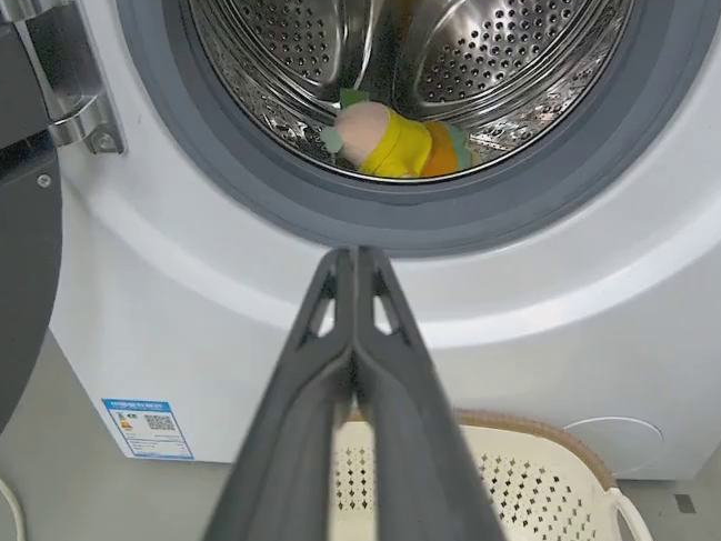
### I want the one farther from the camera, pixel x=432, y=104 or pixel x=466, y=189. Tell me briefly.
The farther one is pixel x=432, y=104.

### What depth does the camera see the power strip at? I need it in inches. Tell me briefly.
The camera can't see the power strip from here.

